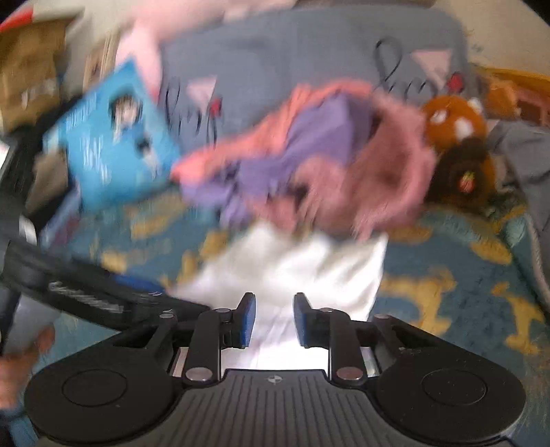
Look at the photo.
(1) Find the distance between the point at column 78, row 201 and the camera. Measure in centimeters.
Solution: 52.5 cm
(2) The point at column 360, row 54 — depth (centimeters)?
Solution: 44.3 cm
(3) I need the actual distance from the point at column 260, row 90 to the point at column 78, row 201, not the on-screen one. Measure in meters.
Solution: 0.554 m
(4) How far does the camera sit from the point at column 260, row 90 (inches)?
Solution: 21.4 in
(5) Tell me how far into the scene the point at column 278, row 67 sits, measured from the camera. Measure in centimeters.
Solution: 50.8 cm
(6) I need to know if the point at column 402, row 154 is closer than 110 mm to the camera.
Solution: no
